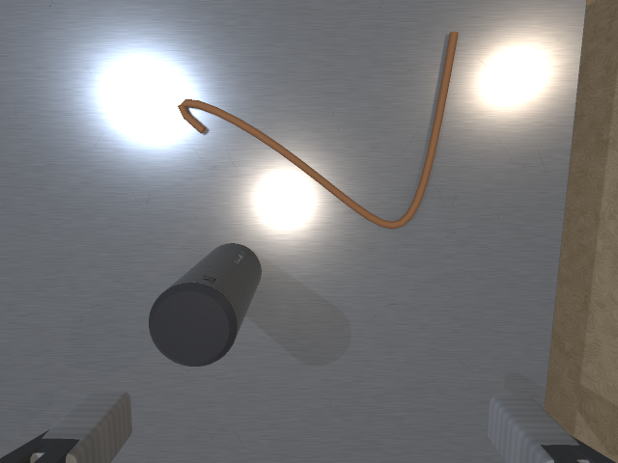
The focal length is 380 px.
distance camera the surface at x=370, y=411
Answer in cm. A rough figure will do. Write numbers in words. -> thirty-eight centimetres
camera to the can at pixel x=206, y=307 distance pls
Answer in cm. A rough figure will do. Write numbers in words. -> twenty-two centimetres
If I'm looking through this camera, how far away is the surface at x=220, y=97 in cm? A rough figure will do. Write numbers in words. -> thirty-three centimetres
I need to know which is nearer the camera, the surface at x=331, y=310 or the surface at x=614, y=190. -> the surface at x=331, y=310
